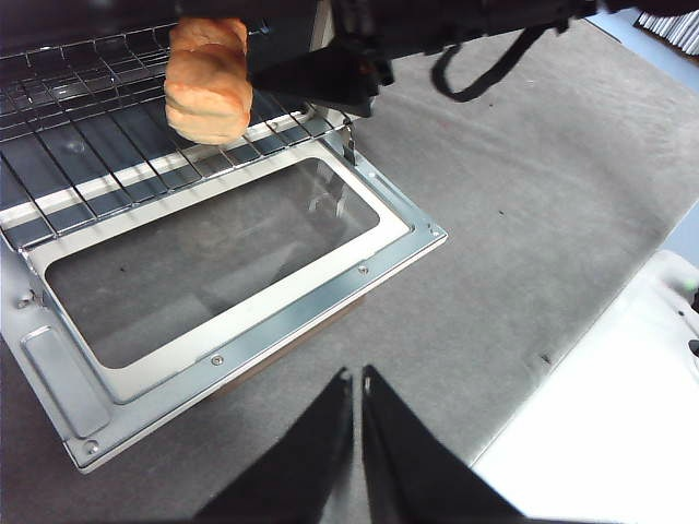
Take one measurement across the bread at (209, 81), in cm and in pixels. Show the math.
Physical span ~ 5.1 cm
Endpoints: (165, 80), (248, 82)
Apparent span = sqrt((248 - 165)**2 + (82 - 80)**2) = 83 px
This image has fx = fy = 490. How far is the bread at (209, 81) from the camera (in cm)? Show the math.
Depth = focal length * physical span / apparent span = 490 * 5.1 / 83 = 30.1 cm
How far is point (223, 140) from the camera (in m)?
0.352
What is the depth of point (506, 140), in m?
0.582
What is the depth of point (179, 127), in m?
0.334
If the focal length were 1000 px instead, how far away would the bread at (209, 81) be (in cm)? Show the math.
Depth = focal length * physical span / apparent span = 1000 * 5.1 / 83 = 61.4 cm
